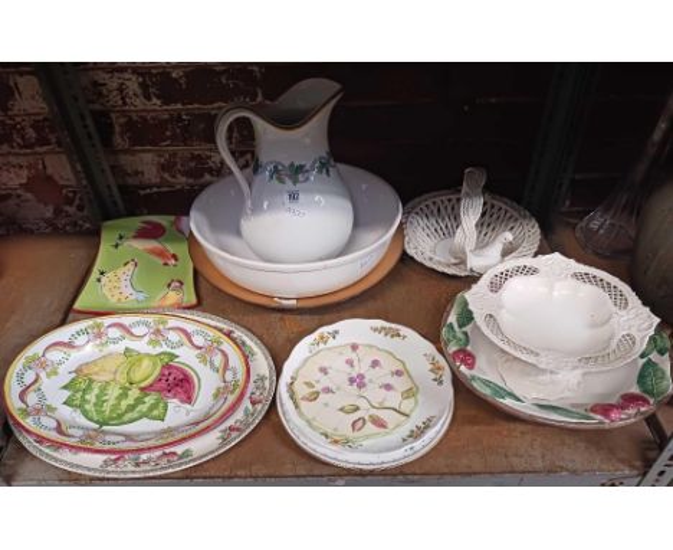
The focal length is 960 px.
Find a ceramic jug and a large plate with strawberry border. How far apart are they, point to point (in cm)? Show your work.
Ceramic jug: pixel (292, 176), depth ≈ 147.9 cm
Large plate with strawberry border: pixel (183, 448), depth ≈ 139.1 cm
Gap across the image ≈ 43.1 cm
Depth gap = 147.9 - 139.1 = 8.8 cm
Total distance = sqrt(gap across the image^2 + depth gap^2) = sqrt(43.1^2 + 8.8^2) = 44.0 cm
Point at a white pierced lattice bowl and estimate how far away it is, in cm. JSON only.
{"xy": [561, 314], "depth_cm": 148.0}
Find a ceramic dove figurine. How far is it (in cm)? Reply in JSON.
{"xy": [488, 254], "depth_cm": 163.4}
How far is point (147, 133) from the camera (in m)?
1.729
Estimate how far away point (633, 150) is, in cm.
174.6
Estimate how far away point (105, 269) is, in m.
1.688
